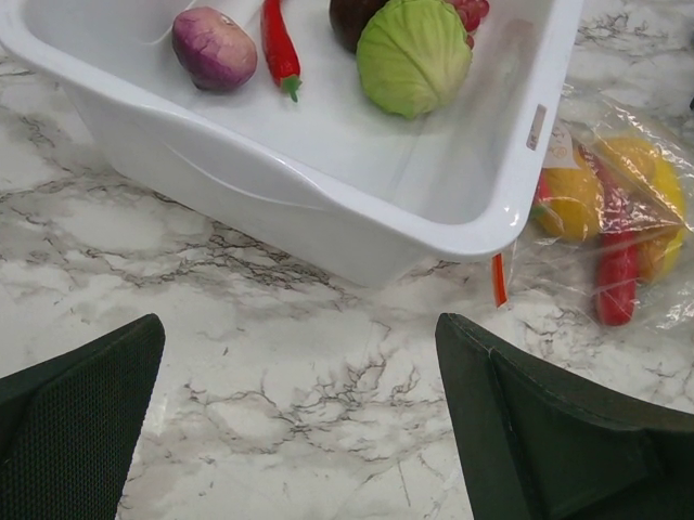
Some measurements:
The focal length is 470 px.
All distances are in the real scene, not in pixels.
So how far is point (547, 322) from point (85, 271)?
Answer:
14.8 inches
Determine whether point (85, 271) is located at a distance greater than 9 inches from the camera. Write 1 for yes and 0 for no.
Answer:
1
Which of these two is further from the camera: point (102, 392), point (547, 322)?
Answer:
point (547, 322)
